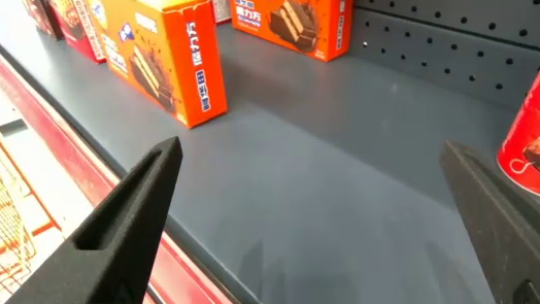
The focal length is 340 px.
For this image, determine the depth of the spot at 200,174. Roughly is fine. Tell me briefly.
266 millimeters.
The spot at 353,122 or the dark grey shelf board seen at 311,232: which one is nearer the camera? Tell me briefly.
the dark grey shelf board seen at 311,232
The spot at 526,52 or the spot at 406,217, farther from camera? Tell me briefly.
Probably the spot at 526,52.
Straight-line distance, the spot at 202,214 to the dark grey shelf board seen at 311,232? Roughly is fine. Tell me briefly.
Around 76 millimeters, point to point.
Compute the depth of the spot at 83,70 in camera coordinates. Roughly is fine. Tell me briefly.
Roughly 417 millimeters from the viewpoint.
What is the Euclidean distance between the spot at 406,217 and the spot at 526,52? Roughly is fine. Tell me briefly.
Best guess: 219 millimeters.
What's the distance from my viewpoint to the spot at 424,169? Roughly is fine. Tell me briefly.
It's 255 millimeters away.
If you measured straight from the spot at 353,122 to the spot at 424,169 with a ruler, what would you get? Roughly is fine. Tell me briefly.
About 76 millimeters apart.
